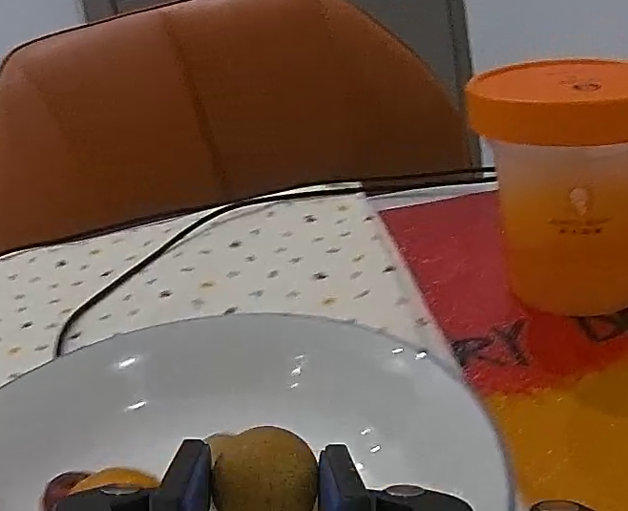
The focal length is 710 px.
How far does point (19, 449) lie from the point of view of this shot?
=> Roughly 25.2 centimetres from the viewpoint.
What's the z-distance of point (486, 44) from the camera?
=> Close to 158.4 centimetres.
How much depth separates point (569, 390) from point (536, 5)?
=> My estimate is 99.0 centimetres.
